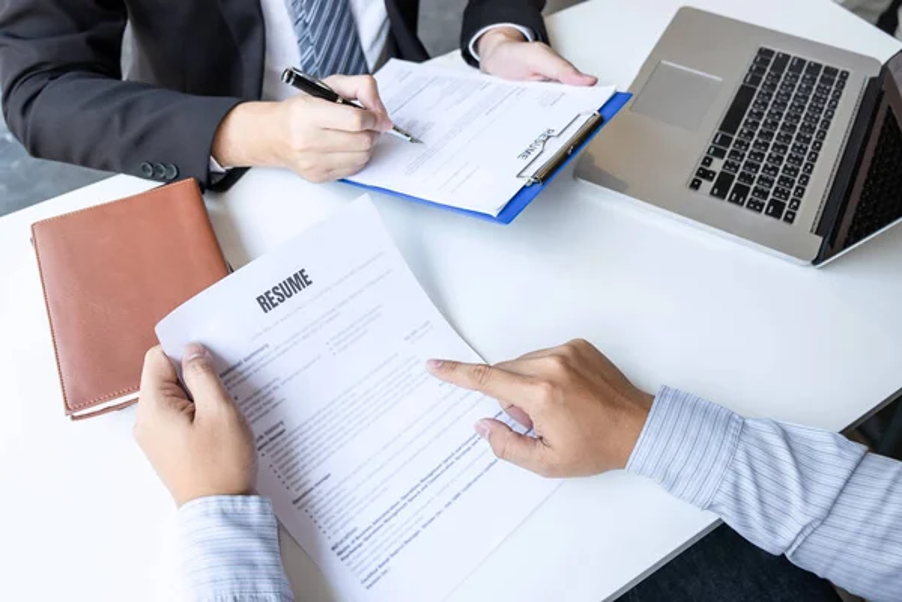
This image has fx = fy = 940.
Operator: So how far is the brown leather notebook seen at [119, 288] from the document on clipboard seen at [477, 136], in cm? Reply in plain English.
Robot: Straight-line distance, the brown leather notebook seen at [119, 288] to the document on clipboard seen at [477, 136]: 33.5 cm.
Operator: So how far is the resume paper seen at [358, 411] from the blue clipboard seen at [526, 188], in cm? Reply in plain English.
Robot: Straight-line distance, the resume paper seen at [358, 411] to the blue clipboard seen at [526, 188]: 23.4 cm.
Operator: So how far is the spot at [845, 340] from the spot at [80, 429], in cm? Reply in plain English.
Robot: Straight-line distance, the spot at [845, 340] to the spot at [80, 429]: 62.6 cm.
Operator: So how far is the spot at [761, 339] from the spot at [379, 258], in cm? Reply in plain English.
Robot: Straight-line distance, the spot at [761, 339] to the spot at [379, 258]: 32.6 cm.
